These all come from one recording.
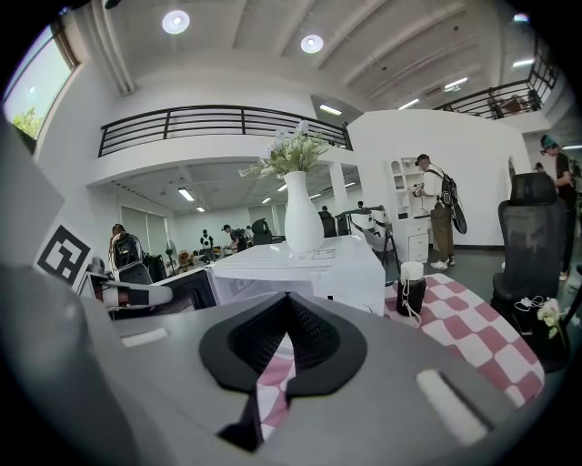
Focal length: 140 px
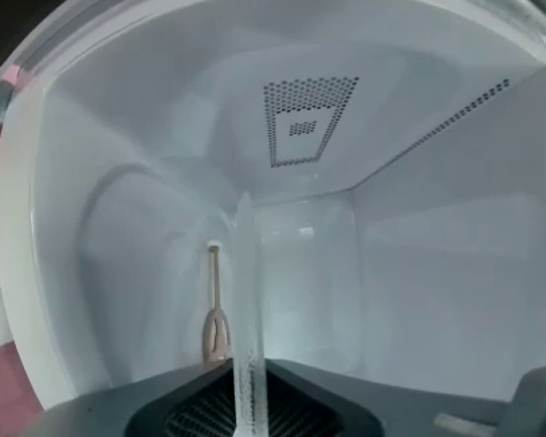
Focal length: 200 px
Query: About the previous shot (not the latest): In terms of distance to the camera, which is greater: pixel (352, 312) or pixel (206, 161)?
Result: Pixel (206, 161).
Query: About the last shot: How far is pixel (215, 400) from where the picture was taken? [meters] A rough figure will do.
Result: It's roughly 0.07m from the lens.
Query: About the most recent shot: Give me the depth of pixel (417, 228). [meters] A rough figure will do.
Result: Around 0.16m.
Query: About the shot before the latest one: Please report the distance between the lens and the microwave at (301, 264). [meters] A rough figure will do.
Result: It's 0.25m away.
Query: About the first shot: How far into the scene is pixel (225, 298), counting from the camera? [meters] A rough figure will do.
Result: It's 0.38m away.
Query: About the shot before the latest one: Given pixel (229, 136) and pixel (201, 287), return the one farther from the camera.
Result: The farther one is pixel (229, 136).
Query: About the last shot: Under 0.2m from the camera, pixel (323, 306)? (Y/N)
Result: N
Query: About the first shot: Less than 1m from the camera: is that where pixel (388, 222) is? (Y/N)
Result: N
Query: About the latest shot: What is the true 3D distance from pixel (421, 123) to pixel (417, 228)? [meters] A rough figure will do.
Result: ~0.09m
